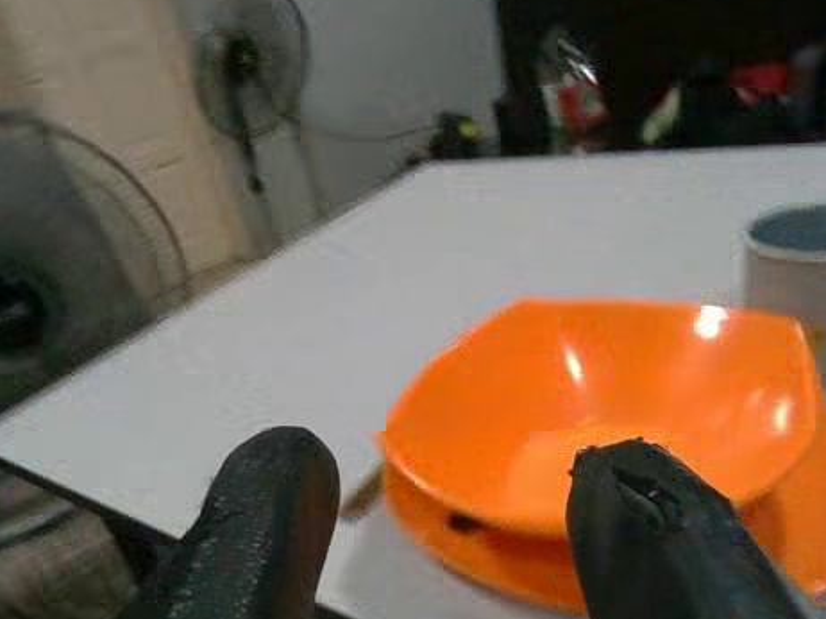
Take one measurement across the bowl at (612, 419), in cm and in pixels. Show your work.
Real size ≈ 18.3 cm
Edges: (391, 415), (816, 423)
Size in pixels = √((816 − 391)² + (423 − 415)²) = 425 px
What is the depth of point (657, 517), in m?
0.075
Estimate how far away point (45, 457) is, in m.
0.546
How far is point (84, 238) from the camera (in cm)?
89.2
